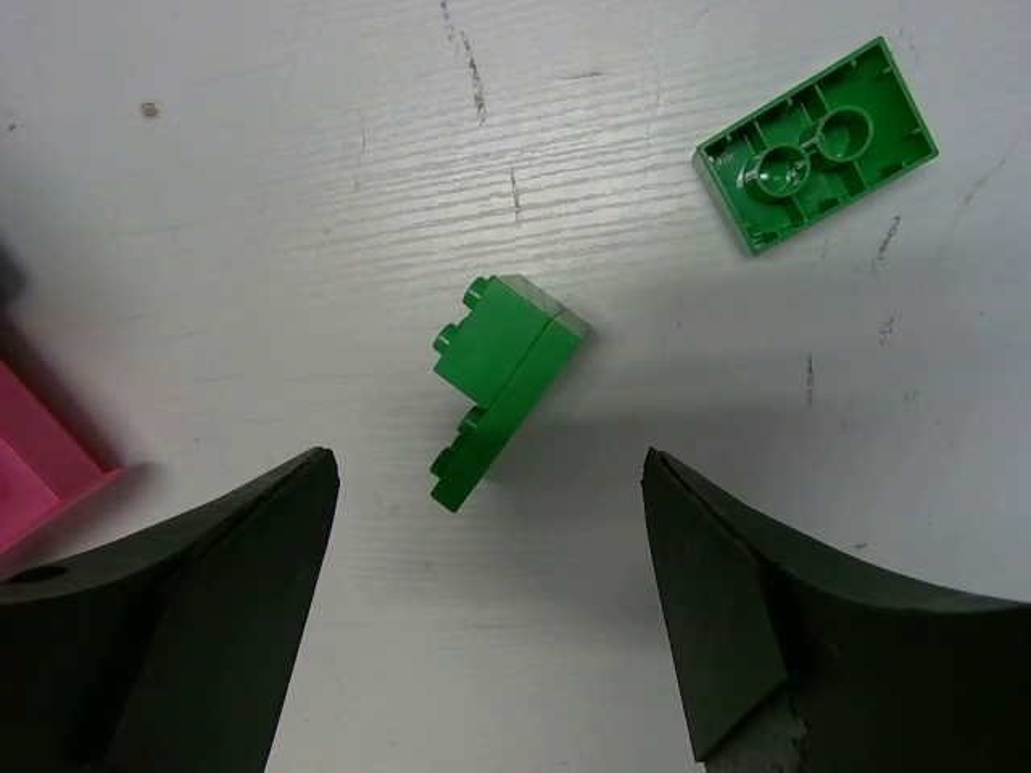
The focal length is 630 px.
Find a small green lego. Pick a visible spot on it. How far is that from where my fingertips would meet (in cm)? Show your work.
Where the fingertips would meet: pixel (489, 466), depth ≈ 14.9 cm
Small green lego: pixel (503, 355), depth ≈ 17.2 cm
Forward = object depth - fingertip depth = 17.2 - 14.9 = 2.3 cm
Right of the fingertips ≈ 0.3 cm
Down from the fingertips ≈ -2.8 cm
Straight-line distance = √(forward² + right² + down²) = √(2.3² + 0.3² + (-2.8)²) = 3.6 cm
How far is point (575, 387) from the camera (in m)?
0.202
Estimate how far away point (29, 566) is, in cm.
26.3
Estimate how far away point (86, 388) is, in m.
0.238
